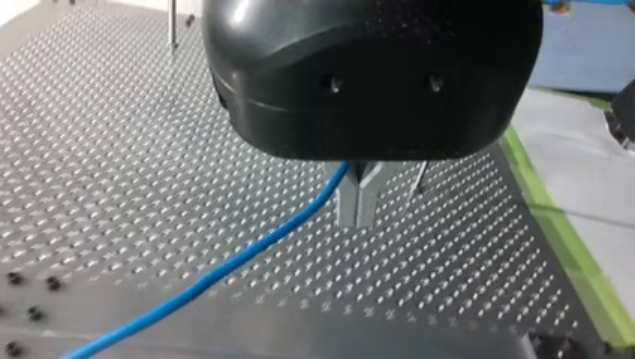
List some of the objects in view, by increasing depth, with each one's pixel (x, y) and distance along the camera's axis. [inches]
1. black screw: [33, 313], 13.6 in
2. black screw: [15, 278], 14.3 in
3. black screw: [53, 283], 14.5 in
4. black screw: [536, 340], 16.4 in
5. perforated metal plate: [125, 180], 19.2 in
6. green tape: [595, 290], 19.5 in
7. metal rod: [418, 187], 23.0 in

